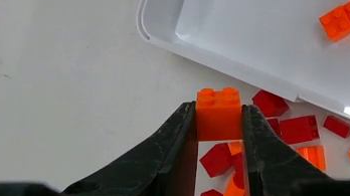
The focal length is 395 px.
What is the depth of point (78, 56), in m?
0.377
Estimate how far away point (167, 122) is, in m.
0.121
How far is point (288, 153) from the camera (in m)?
0.094
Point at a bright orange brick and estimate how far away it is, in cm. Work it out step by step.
Position in the image: (218, 112)
Endpoints: (218, 91), (218, 140)
Size in pixels = 140 - 91 = 49 px
True size ≈ 1.8 cm
Depth = focal length × true size / size in pixels = 395 × 1.8 / 49 = 14.5 cm
